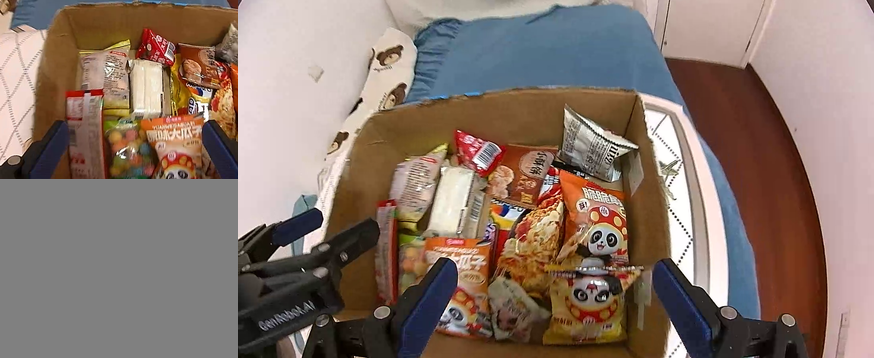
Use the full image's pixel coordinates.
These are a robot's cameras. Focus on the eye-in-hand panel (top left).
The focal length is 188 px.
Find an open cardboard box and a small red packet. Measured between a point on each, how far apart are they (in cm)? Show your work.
Open cardboard box: pixel (60, 45), depth: about 23.8 cm
Small red packet: pixel (155, 47), depth: about 27.7 cm
Offset in the image plane: about 13.1 cm
Depth offset = 27.7 - 23.8 = 3.9 cm
Distance = sqrt(offset in the image plane^2 + depth offset^2) = sqrt(13.1^2 + 3.9^2) = 13.7 cm
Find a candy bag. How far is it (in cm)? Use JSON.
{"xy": [129, 148], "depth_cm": 22.6}
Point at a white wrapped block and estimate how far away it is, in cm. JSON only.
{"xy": [147, 87], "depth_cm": 26.4}
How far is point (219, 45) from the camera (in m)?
0.300
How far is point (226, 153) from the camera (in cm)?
7.9
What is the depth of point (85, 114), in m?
0.230
